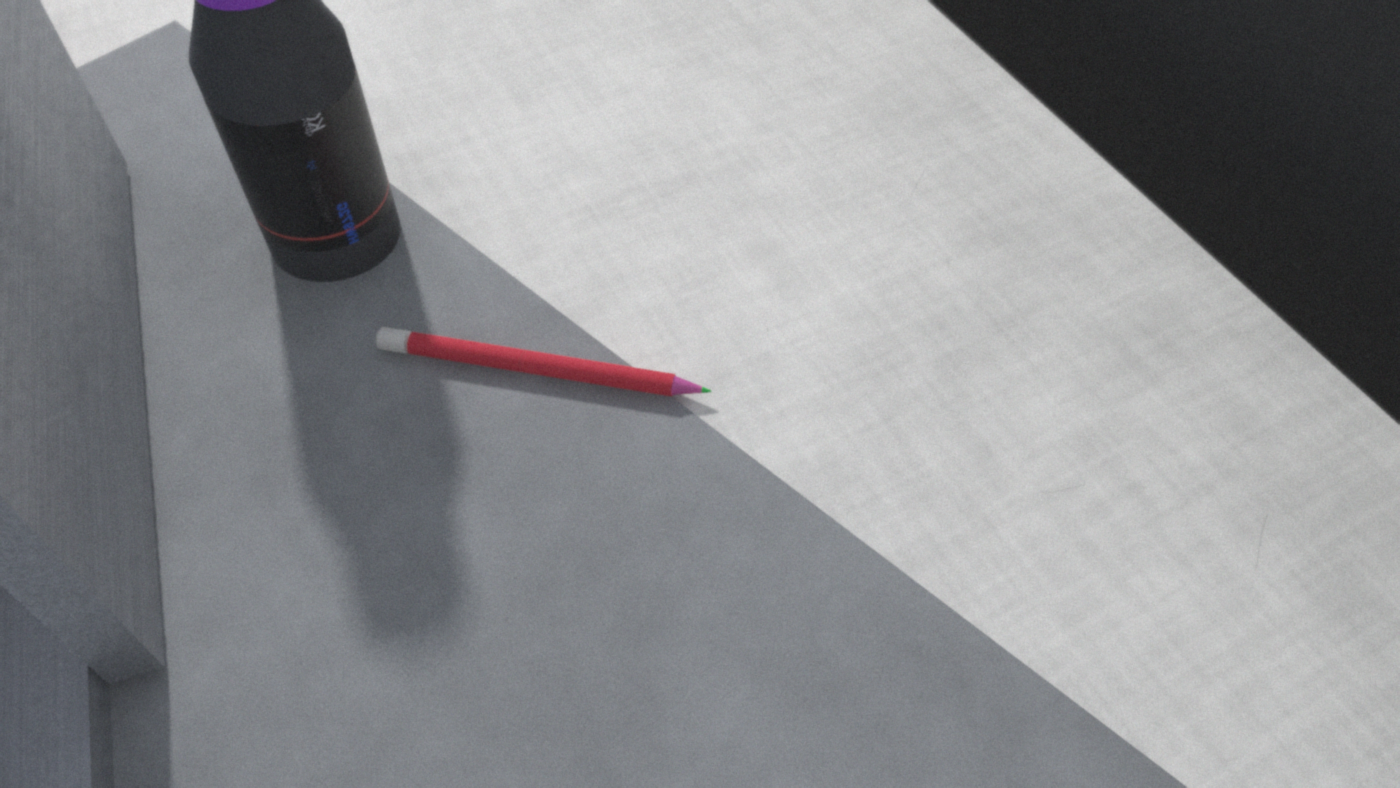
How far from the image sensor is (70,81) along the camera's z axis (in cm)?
36.3

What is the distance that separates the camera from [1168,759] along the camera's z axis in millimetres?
284

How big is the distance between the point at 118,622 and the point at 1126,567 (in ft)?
0.888

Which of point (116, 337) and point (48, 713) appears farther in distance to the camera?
point (116, 337)

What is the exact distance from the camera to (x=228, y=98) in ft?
1.042

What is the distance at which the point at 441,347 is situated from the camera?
354mm

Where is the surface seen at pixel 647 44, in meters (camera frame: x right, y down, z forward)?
(-0.022, -0.147, 0.462)

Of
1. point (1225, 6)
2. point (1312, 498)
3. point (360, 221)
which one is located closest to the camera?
point (1312, 498)

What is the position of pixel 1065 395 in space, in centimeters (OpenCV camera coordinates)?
(11.8, 0.0, 35.4)

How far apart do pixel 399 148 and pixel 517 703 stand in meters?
0.230

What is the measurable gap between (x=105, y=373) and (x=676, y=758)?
0.194 m

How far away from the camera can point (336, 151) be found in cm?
34.1

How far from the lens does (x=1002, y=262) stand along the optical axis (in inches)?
15.32

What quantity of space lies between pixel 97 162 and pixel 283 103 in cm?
9.5

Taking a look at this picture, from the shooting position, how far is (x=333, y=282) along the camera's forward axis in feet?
1.243

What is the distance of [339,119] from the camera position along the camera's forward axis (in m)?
0.336

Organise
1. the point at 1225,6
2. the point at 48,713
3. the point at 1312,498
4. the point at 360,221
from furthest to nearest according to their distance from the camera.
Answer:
the point at 1225,6
the point at 360,221
the point at 1312,498
the point at 48,713

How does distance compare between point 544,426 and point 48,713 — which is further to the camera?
point 544,426

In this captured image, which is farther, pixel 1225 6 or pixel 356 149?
pixel 1225 6

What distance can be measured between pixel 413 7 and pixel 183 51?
0.096m

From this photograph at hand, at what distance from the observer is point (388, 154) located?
0.419 metres

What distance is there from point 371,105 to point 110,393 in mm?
173

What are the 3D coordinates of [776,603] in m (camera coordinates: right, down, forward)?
(0.022, 0.059, 0.309)
